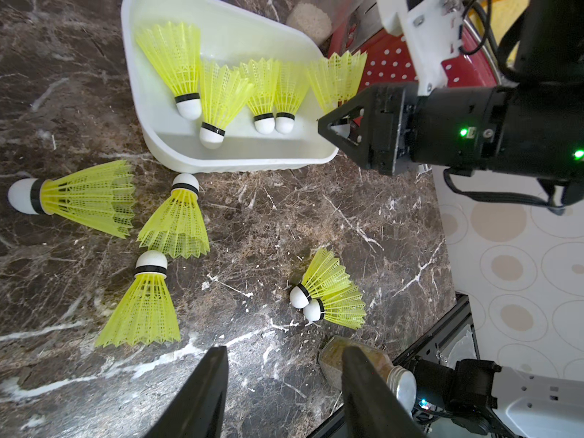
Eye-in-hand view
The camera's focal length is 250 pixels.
- Find the distance between the storage box located at [239, 162] and the camera.
- About 24 cm
- Find the distance between the spot at [158, 218] and the camera.
- About 21 cm
- Find the distance between the spot at [463, 272] and the camera.
- About 68 cm
- Find the distance between the spot at [245, 31] and the camera.
- About 29 cm
